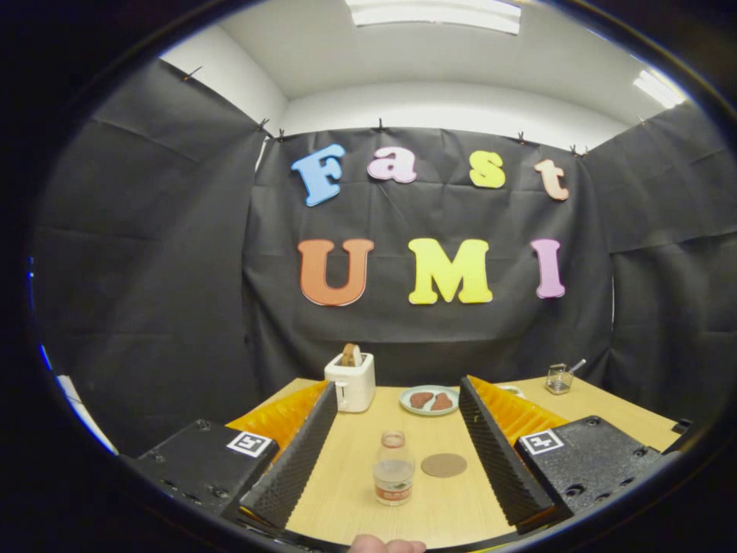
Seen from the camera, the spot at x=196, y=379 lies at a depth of 26.4 in.
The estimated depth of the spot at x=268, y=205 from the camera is 39.6 in.
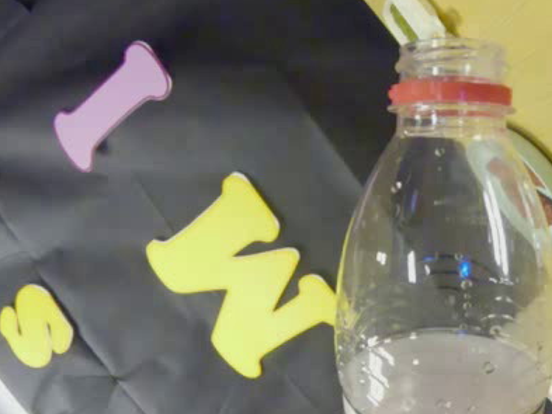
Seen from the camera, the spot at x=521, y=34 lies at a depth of 11.8 in.
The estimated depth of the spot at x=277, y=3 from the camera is 30.1 in.
